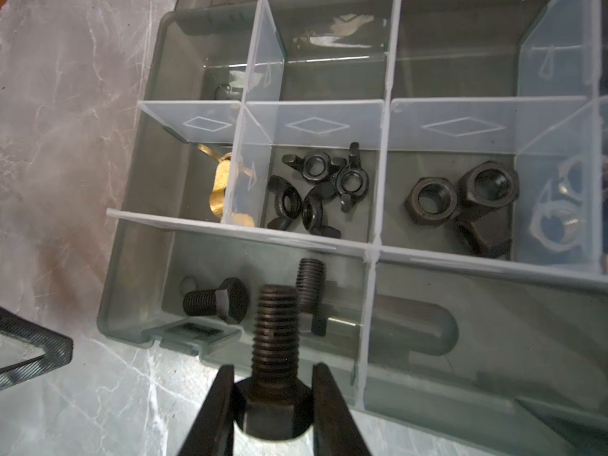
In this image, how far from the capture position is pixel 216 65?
0.711 ft

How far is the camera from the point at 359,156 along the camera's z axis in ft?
0.573

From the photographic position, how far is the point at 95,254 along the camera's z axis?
219 mm

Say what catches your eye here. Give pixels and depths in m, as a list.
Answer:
- black screw [275, 336]: 0.088 m

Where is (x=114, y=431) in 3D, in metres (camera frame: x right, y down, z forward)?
(-0.138, 0.139, 0.195)

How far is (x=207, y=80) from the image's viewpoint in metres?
0.218

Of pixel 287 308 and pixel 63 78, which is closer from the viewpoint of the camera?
pixel 287 308

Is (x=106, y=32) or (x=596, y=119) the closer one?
(x=596, y=119)

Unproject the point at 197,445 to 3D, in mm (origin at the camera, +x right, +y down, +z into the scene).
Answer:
(-23, 43, 59)

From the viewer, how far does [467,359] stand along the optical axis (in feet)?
0.535

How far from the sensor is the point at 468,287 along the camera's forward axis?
0.167 m

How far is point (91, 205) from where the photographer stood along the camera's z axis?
0.226 meters

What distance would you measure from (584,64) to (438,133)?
0.055 m

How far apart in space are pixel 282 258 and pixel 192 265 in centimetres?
6.8

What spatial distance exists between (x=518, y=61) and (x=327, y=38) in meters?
0.113

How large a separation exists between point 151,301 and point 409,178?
0.191 metres

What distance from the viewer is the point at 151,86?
0.172m

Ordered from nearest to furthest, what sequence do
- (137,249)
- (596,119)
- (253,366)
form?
(253,366) < (596,119) < (137,249)
